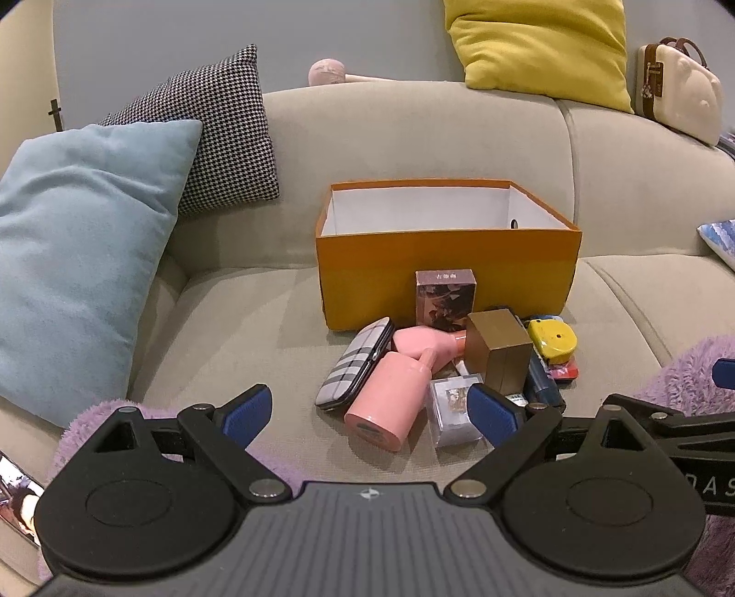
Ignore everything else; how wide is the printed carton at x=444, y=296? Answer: 5.6 cm
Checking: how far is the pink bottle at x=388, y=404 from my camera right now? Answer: 25.7 cm
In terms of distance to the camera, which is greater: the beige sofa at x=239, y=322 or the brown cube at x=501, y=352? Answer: the beige sofa
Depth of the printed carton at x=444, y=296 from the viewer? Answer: 31.5 cm
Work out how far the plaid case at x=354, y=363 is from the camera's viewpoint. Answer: 29.4 cm
